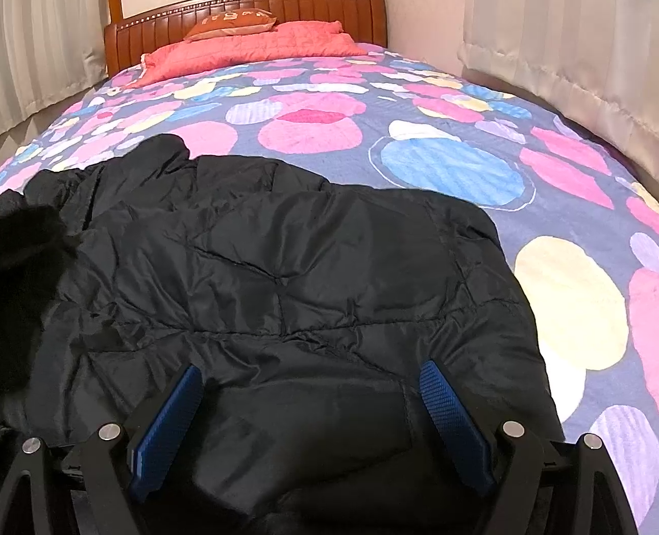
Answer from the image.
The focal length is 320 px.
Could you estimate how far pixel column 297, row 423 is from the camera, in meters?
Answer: roughly 0.090 m
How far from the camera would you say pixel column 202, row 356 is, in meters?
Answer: roughly 0.112 m
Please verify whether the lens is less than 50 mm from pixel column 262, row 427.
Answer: no
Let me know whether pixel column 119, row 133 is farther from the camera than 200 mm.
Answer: yes
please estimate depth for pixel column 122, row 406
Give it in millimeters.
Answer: roughly 90 mm
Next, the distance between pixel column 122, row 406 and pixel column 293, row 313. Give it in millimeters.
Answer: roughly 79 mm
